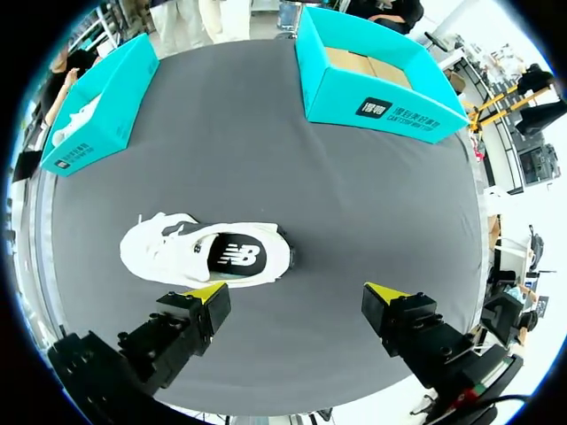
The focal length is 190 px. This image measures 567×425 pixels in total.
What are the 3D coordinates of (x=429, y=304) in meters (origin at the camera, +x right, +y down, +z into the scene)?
(0.061, 0.040, 0.063)

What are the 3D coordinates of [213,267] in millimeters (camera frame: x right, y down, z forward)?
(-117, 69, 233)

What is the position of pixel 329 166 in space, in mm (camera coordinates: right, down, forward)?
(56, -92, 318)

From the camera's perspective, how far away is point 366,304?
99 millimetres

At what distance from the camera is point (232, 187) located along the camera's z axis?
28.8cm

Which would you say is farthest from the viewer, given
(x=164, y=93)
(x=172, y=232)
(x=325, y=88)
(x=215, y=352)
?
(x=164, y=93)

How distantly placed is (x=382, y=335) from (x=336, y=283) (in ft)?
0.762

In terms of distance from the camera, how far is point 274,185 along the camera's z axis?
11.77 inches

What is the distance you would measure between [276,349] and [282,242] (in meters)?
0.226

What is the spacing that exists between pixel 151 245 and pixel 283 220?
0.207m

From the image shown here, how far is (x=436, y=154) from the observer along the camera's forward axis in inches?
14.81

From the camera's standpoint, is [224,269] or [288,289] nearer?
[224,269]

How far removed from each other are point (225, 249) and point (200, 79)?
0.385m

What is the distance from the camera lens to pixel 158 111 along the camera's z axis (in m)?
0.273

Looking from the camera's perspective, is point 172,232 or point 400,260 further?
point 400,260

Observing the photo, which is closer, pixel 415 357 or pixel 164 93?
pixel 415 357

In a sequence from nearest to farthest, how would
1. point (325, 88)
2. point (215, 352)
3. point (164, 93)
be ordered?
1. point (325, 88)
2. point (215, 352)
3. point (164, 93)

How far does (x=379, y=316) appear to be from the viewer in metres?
0.082

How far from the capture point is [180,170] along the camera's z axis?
0.902ft

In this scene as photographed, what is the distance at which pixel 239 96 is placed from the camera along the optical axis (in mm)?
304

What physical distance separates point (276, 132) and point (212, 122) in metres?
0.127

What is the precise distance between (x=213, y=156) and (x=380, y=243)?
341 millimetres

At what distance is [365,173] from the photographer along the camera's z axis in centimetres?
32.9
